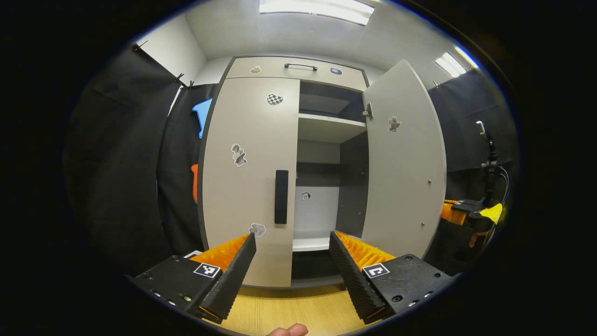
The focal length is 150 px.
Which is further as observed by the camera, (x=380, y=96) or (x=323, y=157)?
(x=323, y=157)

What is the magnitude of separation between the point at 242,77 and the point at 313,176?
1.805 ft

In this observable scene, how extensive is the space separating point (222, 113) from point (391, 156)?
47.0cm

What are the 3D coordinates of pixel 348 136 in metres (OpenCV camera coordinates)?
(0.207, -0.154, 0.573)

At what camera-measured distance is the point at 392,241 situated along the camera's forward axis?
0.908 ft

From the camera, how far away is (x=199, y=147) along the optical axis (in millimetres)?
766

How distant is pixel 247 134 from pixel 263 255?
1.256 feet

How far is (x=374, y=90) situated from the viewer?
0.36m

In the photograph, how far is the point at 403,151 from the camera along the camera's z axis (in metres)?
0.28

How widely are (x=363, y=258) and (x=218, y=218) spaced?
369 mm

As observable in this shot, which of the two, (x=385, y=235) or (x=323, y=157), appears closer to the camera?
(x=385, y=235)

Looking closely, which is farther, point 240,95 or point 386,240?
point 240,95

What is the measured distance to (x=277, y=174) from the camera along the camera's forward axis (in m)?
0.34

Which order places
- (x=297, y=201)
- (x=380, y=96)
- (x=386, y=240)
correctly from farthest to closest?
(x=297, y=201) → (x=380, y=96) → (x=386, y=240)

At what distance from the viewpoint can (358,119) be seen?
48.5cm

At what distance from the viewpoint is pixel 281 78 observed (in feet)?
1.28

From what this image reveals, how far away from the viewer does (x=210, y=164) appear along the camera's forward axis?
340 millimetres

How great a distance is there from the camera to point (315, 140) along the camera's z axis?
65.8cm

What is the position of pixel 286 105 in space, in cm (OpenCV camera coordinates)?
(-3.1, -20.7, 38.4)

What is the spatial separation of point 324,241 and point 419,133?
1.568 feet

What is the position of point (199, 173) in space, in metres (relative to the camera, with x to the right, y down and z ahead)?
(-0.259, 0.011, 0.332)

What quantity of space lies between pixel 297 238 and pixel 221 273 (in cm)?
53.5

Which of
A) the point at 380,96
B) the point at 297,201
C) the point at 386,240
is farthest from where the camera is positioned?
the point at 297,201
